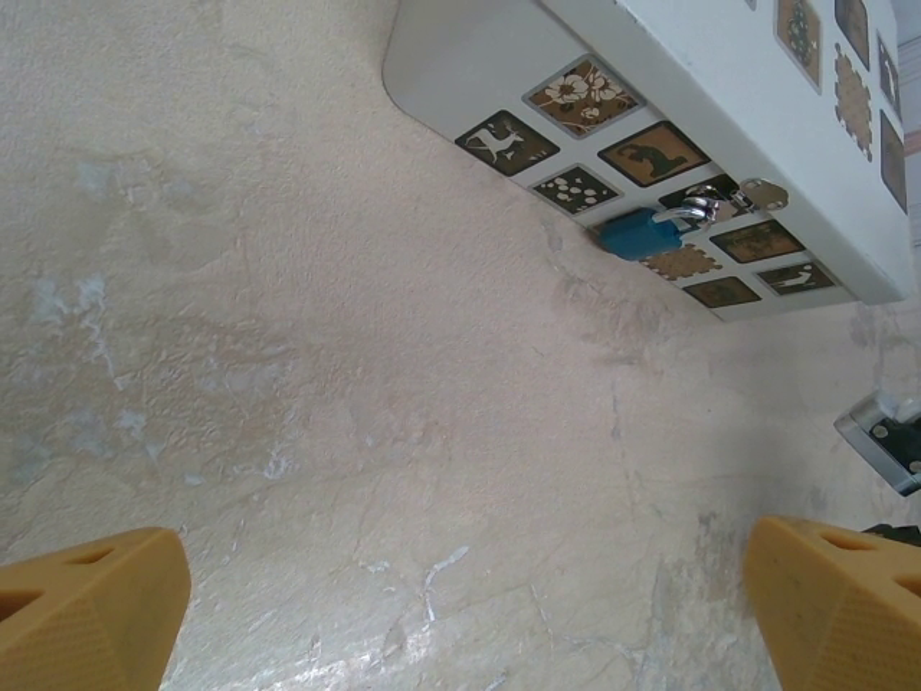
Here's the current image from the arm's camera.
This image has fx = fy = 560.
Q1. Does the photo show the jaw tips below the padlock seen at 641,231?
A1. yes

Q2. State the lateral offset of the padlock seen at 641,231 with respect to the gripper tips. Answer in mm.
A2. 74 to the right

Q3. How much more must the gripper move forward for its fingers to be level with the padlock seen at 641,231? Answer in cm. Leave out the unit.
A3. 15.6

